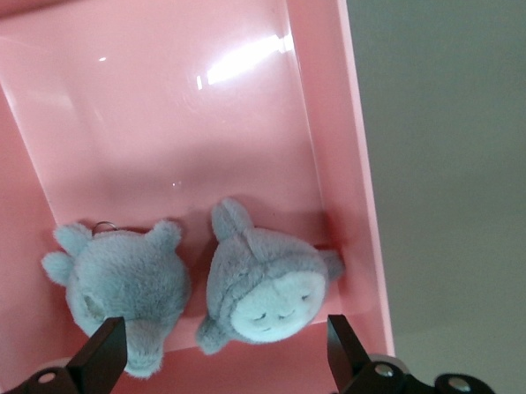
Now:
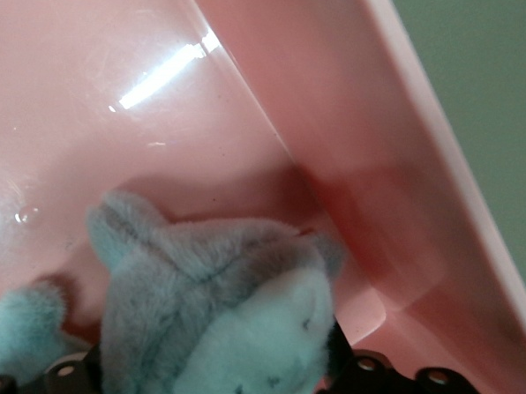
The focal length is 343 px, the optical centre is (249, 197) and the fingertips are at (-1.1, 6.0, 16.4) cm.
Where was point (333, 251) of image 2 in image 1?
[336, 265]
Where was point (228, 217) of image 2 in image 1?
[283, 232]
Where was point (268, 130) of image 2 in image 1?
[315, 184]
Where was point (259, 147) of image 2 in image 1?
[309, 196]
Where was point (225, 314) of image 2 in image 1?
[267, 281]
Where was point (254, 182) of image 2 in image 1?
[302, 216]
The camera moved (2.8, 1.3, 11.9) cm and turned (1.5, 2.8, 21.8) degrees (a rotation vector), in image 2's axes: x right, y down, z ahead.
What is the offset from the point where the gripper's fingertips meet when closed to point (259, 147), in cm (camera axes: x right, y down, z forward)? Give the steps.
Match in image 1: (309, 196)
Lens distortion: small
Without the rotation = (309, 196) rotated by (-1.5, -2.8, -21.8) degrees = (289, 186)
Shift in y = 186 - 147 = 39 px
Pixels from centre = 186 - 197 = -11 px
Depth = (focal length * move down - pixels from centre * move ahead) / shift = (343 * 1.3 - (-11) * 11.9) / 39 = (445.9 - (-130.9)) / 39 = 576.8 / 39 = 14.8 cm
Right of the camera = (x - centre x) * depth / focal length = (259 - 249) * 14.8 / 343 = 0.4 cm
Down from the camera = (y - centre y) * depth / focal length = (147 - 197) * 14.8 / 343 = -2.2 cm
Offset = (right, down, depth) - fingertips = (0.4, -2.2, 14.8) - (-1.1, 6.0, 16.4) = (1.5, -8.2, -1.6) cm
If I closed now, would that point be between the fingertips? no
